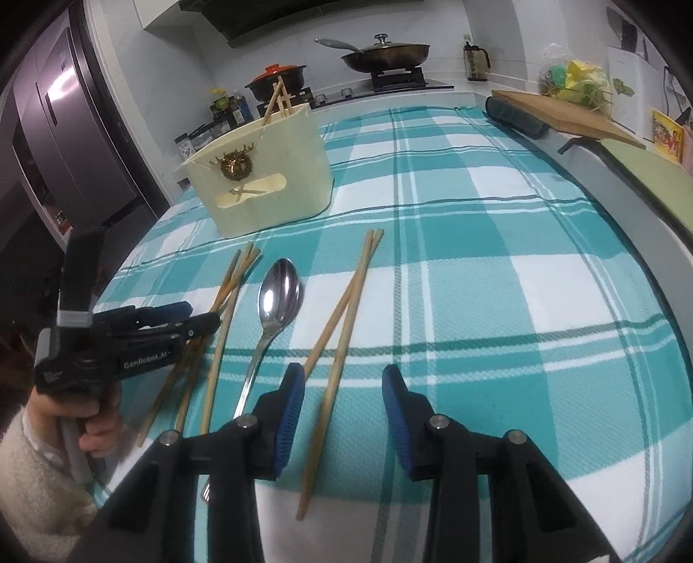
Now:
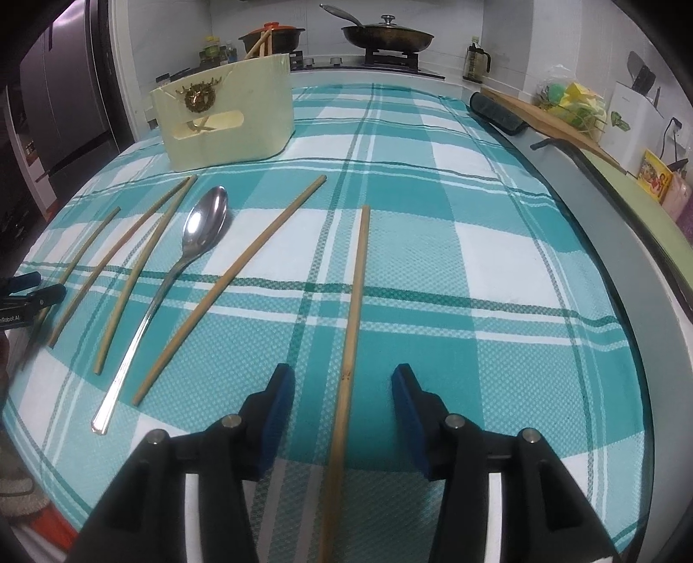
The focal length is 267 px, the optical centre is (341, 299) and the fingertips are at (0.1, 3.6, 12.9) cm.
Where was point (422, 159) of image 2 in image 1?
[464, 190]
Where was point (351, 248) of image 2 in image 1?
[425, 305]
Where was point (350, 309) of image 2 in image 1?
[436, 365]
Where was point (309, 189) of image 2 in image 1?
[370, 247]
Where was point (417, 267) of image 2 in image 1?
[486, 313]
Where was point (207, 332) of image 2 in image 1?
[310, 405]
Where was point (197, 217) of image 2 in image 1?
[270, 293]
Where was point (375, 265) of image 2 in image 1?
[450, 318]
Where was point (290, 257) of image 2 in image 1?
[372, 321]
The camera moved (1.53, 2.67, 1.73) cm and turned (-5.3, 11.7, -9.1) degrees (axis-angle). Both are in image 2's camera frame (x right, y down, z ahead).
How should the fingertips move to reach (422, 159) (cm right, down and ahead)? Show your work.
Match in image 1: (464, 190)
Lens distortion: too large to triangulate
Depth by eye ~ 26.0 cm
Right of the camera ~ 9.1 cm
Down from the camera ~ -15.8 cm
Offset = (right, down, depth) - fingertips = (9.1, -15.8, 26.0) - (0.1, 3.6, 12.9) = (9.0, -19.4, 13.1) cm
Between the fingers? no
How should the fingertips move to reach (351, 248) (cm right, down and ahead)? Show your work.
Match in image 1: (425, 305)
Lens distortion: small
With the camera's turn undone = (425, 305) rotated by (5.3, -11.7, 9.1) degrees = (368, 289)
Parallax in y = 289 - 248 = 41 px
Pixels from centre = 289 - 299 = -10 px
Depth = (focal length * move down - pixels from centre * move ahead) / parallax = (267 * 2.67 - (-10) * 1.73) / 41 = (712.89 - (-17.3)) / 41 = 730.19 / 41 = 17.8 cm
Right of the camera = (x - centre x) * depth / focal length = (351 - 341) * 17.8 / 267 = 0.7 cm
Down from the camera = (y - centre y) * depth / focal length = (248 - 299) * 17.8 / 267 = -3.4 cm
Offset = (right, down, depth) - fingertips = (0.7, -3.4, 17.8) - (0.1, 3.6, 12.9) = (0.6, -7.0, 4.9) cm
Between the fingers? no
